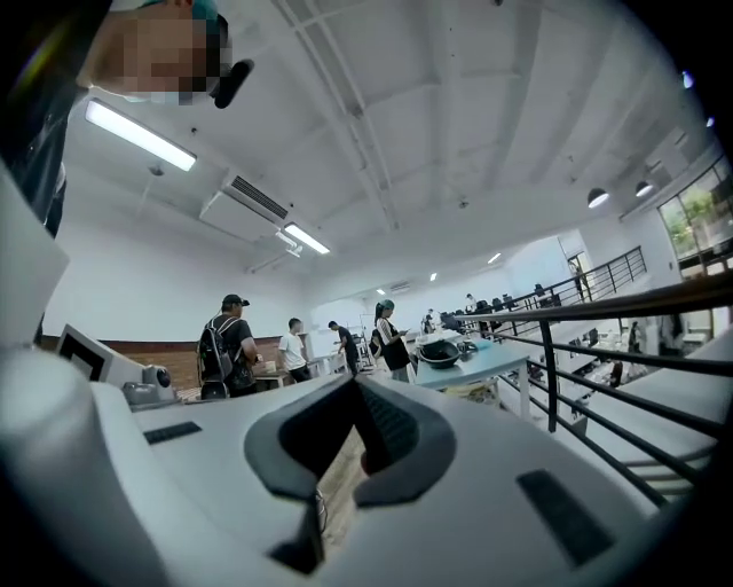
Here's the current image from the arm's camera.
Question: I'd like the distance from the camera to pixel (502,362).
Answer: Looking through the camera, pixel (502,362) is about 0.892 metres away.

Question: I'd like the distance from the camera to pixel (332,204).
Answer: Looking through the camera, pixel (332,204) is about 2.838 metres away.

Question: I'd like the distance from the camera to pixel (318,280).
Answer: Looking through the camera, pixel (318,280) is about 4.518 metres away.

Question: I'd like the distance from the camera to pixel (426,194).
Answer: Looking through the camera, pixel (426,194) is about 3.078 metres away.

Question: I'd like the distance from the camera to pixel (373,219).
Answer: Looking through the camera, pixel (373,219) is about 3.476 metres away.

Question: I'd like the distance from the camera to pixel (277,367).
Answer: Looking through the camera, pixel (277,367) is about 2.946 metres away.

